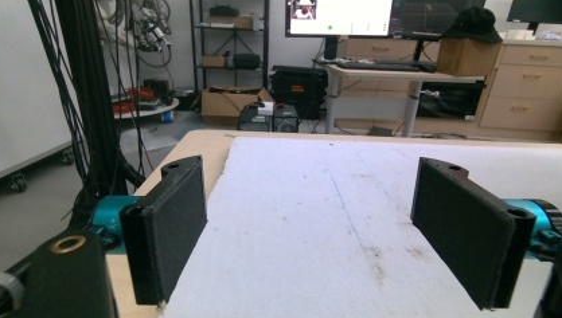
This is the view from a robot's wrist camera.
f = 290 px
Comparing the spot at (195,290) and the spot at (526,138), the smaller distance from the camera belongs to the spot at (195,290).
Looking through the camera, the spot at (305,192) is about 31.7 centimeters away.
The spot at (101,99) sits 106.5 centimeters from the camera.
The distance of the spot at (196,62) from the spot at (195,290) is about 322.2 centimeters.
